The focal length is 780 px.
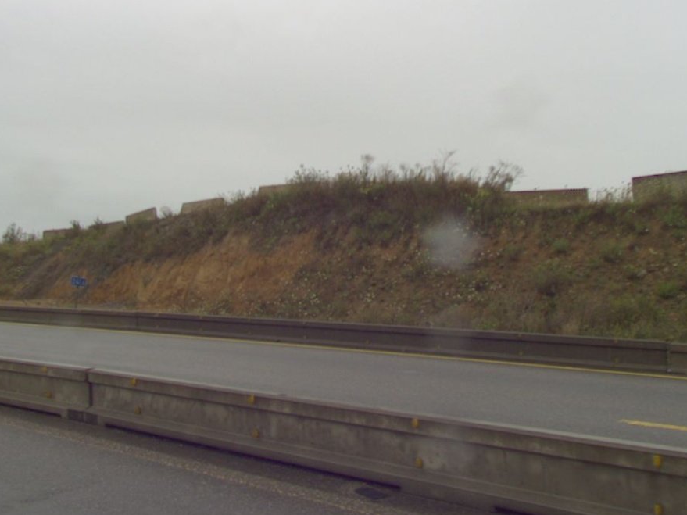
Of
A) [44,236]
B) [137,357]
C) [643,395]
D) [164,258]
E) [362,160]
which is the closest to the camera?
[643,395]

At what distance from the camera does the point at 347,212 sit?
24.3m

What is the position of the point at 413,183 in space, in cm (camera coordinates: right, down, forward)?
(210, -220, 2393)

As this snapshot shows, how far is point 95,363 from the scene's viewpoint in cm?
1232

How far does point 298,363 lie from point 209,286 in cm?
1657

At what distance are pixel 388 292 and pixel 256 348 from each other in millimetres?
6983

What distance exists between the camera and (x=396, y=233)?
22.7 m

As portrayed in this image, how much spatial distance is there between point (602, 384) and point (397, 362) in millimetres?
3459

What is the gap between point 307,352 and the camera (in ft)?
45.8

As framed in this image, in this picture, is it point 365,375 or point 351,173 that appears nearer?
point 365,375

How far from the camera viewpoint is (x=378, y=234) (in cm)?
2317

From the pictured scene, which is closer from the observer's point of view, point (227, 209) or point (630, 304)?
point (630, 304)

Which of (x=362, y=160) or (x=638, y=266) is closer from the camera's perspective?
(x=638, y=266)

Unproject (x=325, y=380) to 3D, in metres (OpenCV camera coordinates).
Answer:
(-0.25, 1.60, 10.47)

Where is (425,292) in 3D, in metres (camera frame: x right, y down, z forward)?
(2.10, 0.87, 20.34)

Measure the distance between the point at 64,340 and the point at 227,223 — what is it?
1263cm

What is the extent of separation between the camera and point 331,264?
23.2 meters

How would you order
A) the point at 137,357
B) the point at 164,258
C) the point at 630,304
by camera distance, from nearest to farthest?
the point at 137,357 → the point at 630,304 → the point at 164,258

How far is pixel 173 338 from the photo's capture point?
17.0 m

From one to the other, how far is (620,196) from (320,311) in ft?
28.0

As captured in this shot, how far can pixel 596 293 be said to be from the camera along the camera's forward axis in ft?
56.4

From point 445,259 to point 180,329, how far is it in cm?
742

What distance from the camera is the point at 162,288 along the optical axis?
96.6 ft
